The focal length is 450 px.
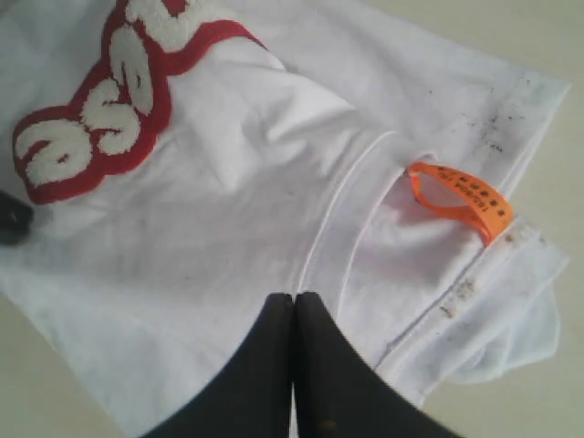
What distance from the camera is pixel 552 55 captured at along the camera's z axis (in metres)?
0.221

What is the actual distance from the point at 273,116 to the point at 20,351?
0.688 ft

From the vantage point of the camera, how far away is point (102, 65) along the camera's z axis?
26.9 centimetres

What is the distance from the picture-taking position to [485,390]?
21.0 cm

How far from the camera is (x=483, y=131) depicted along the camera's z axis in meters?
0.224

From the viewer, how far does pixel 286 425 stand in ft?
0.213

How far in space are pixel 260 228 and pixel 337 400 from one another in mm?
166

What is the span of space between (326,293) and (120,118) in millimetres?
154

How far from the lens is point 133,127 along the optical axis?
25.8cm

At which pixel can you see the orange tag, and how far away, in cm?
[461, 195], 18.9 cm

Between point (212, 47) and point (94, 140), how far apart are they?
3.85 inches

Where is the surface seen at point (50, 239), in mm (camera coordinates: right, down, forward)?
(-140, 22, 265)

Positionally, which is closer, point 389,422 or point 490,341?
point 389,422

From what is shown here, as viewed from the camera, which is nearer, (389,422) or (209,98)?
(389,422)

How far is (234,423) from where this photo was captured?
6.3 cm

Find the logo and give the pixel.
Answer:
(110,114)

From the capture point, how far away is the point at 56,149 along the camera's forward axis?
0.884 ft

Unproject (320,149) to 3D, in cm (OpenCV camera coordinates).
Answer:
(1.5, -2.7, 22.7)
